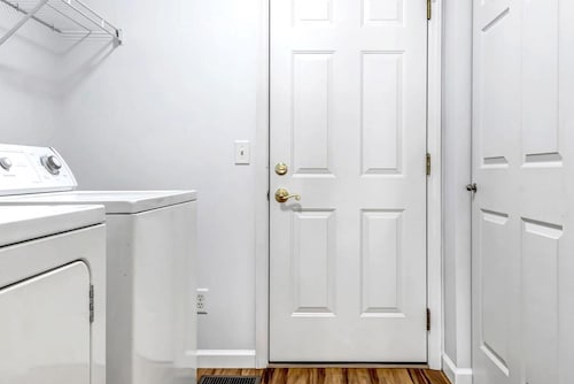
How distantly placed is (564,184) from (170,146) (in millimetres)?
1676

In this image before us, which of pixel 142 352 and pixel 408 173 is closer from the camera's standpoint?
pixel 142 352

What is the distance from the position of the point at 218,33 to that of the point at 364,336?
1.65m

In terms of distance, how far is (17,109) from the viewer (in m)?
1.88

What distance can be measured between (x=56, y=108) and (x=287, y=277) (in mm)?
1417

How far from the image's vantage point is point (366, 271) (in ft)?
6.73

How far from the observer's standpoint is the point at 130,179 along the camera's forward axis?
6.96 feet

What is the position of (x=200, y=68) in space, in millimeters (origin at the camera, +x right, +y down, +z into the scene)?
(-426, -611, 2068)

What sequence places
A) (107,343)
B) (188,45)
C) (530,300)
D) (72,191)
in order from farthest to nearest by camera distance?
(188,45) > (72,191) > (530,300) > (107,343)

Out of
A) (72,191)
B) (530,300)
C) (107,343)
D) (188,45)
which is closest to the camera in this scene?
(107,343)

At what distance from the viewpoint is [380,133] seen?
6.64 feet

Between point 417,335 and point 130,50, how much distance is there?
199 cm

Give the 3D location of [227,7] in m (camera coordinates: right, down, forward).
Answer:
(-0.29, -0.91, 2.04)

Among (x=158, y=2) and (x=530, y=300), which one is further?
(x=158, y=2)

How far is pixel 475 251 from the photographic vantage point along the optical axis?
5.82 feet

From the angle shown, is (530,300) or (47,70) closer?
(530,300)

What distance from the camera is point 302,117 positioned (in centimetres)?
205

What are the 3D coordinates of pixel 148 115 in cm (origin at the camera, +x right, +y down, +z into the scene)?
(-68, -38, 210)

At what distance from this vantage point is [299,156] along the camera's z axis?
6.76 ft

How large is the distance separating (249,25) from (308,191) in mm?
864

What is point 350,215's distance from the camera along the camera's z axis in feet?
6.72

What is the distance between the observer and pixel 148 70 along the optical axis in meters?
2.10

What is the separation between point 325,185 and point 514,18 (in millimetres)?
1063
